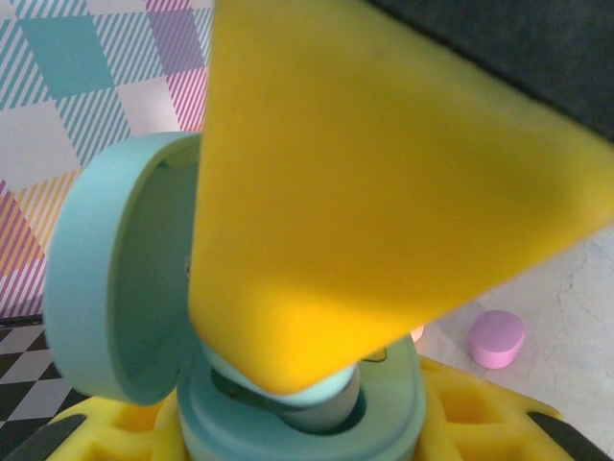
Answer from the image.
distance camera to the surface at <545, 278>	43 centimetres.
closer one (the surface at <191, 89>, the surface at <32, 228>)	The surface at <32, 228>.
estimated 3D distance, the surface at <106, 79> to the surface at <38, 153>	14 centimetres.
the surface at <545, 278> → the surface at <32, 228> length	62 centimetres.
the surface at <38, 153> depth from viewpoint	46 centimetres.
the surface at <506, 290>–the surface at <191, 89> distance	56 centimetres.
